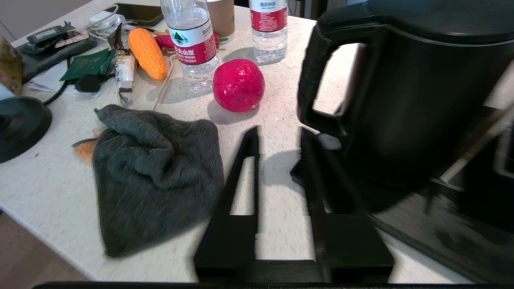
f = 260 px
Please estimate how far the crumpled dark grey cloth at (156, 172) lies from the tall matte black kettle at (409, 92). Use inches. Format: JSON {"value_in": 11.4}
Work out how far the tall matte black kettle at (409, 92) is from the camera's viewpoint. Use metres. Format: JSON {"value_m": 0.232}
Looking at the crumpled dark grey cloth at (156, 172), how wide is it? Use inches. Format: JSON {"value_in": 6.7}
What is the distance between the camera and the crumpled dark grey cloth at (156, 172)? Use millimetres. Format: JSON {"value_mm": 325}
